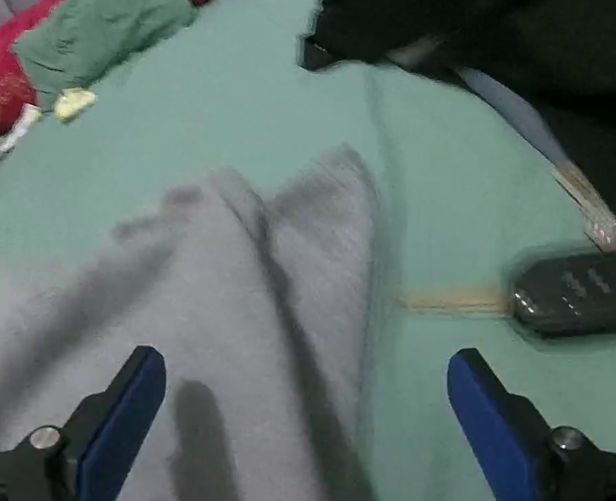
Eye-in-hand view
depth to pixel [460, 314] - 17.2cm
pixel [42, 206] rearward offset from pixel [365, 119] - 20.5cm
measured depth of pixel [28, 80] - 109.6cm
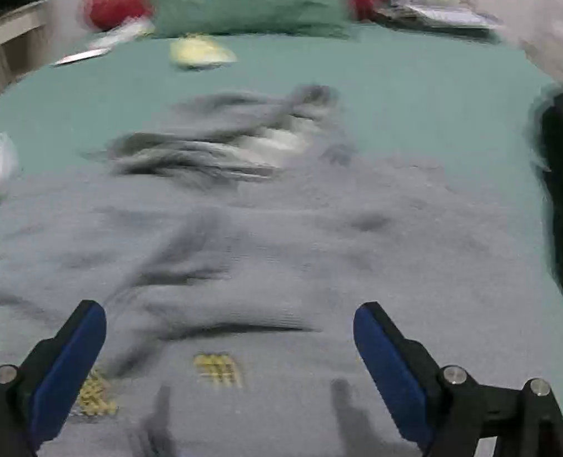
depth to pixel [285, 356] - 14.1cm
pixel [362, 123] rearward offset from pixel [470, 246] - 9.9cm
measured depth of pixel [101, 443] - 10.6cm
